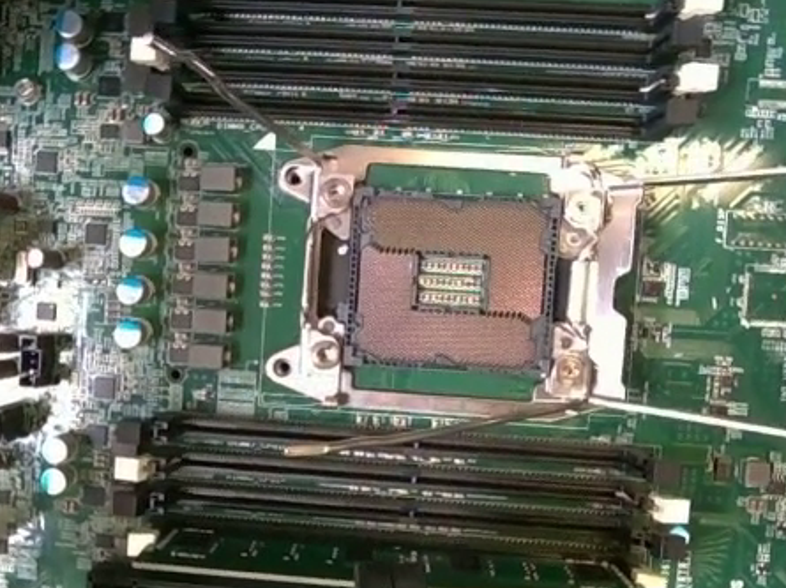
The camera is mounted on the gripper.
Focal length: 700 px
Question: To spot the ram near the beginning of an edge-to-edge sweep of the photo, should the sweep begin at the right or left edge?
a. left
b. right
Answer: b

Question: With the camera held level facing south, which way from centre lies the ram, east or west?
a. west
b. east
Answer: a

